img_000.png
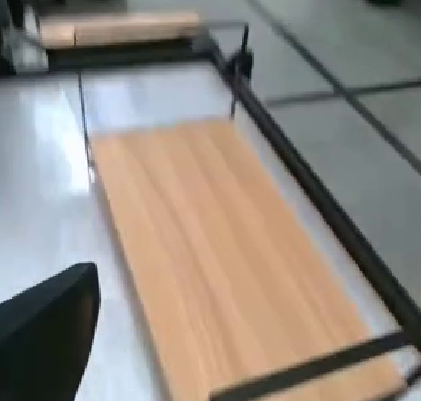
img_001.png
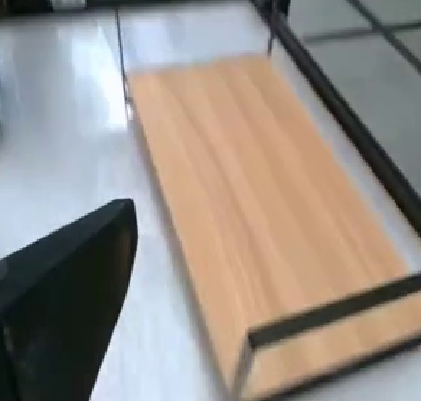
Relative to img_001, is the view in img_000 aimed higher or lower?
Higher
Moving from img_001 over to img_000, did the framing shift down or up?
Up
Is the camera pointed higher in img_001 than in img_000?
No
